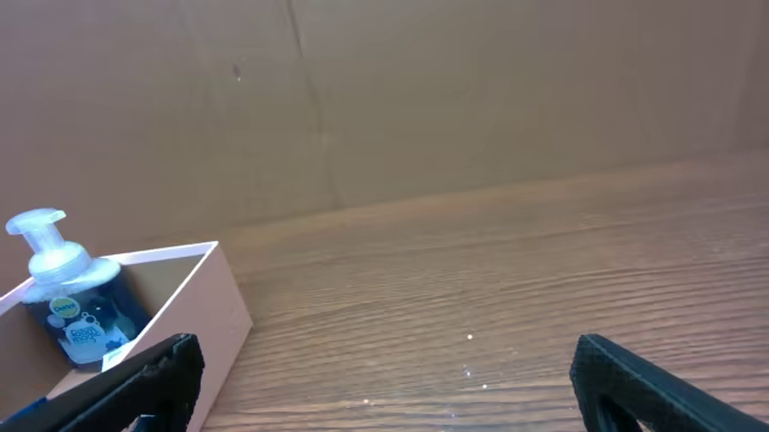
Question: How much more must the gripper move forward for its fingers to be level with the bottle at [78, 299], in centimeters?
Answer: Roughly 21.3 cm.

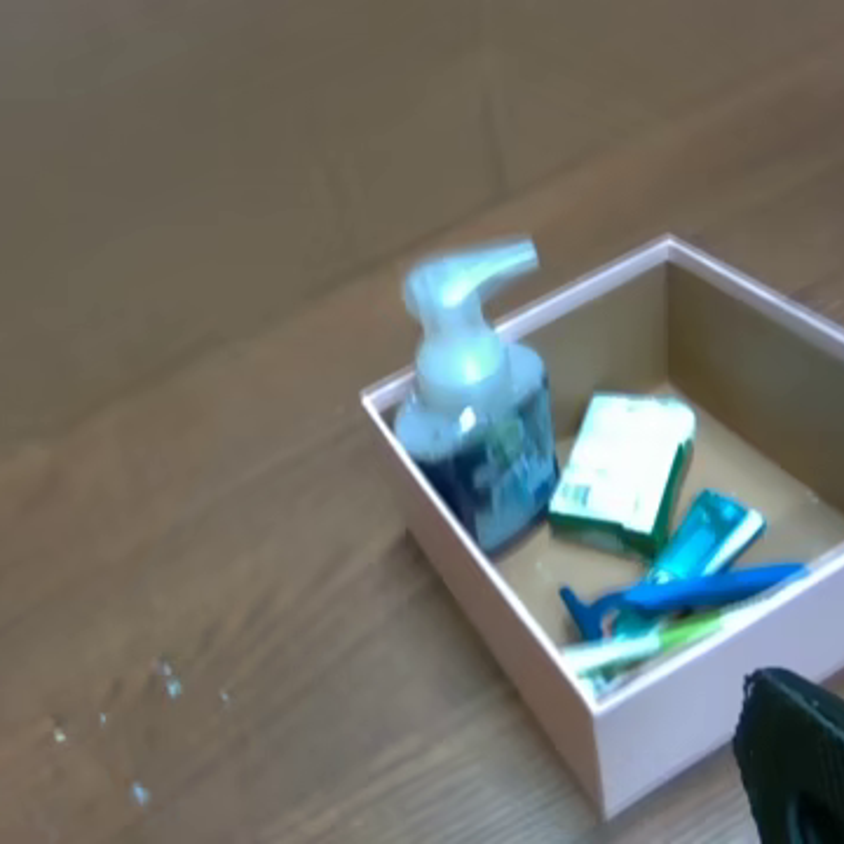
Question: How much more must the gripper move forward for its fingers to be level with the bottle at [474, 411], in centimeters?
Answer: Roughly 23.4 cm.

